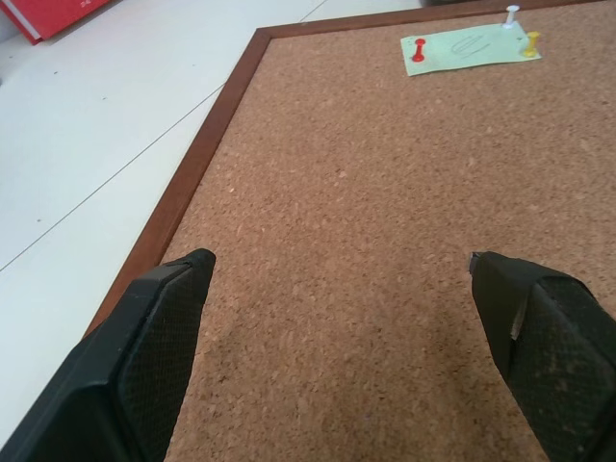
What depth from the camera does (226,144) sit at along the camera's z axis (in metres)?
0.220

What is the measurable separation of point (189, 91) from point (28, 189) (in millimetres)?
133

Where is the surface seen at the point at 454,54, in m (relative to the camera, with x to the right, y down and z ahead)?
(0.090, -0.111, 0.231)

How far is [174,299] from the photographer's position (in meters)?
0.077

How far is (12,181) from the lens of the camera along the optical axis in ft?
0.872

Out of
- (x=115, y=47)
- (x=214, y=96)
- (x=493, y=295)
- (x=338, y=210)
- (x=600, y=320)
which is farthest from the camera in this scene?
(x=115, y=47)

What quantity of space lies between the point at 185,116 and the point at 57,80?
0.192 metres

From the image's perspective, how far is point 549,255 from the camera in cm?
13.6

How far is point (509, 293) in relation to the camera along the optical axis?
0.262 feet

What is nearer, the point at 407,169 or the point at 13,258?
the point at 407,169

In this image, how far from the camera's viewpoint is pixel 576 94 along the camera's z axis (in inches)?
7.39

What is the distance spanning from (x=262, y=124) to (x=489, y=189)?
13.1cm

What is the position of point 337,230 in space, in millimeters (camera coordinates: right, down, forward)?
(12, -1, 163)

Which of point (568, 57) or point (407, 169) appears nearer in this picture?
point (407, 169)

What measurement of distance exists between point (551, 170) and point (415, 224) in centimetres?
6.4

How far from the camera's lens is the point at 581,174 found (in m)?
0.156

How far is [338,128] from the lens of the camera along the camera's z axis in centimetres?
20.8

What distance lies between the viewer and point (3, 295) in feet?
0.651

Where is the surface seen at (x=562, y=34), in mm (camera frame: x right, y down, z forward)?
(151, -120, 223)

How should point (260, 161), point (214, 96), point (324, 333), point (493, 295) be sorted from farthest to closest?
point (214, 96) → point (260, 161) → point (324, 333) → point (493, 295)

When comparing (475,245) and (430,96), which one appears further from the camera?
(430,96)

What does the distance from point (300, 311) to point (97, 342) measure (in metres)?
0.087

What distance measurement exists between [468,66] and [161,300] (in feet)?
0.728
